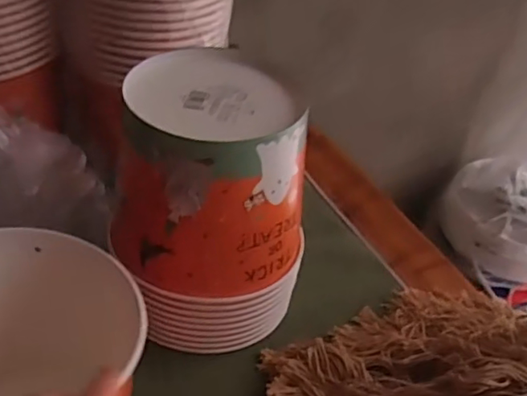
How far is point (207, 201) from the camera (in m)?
0.393
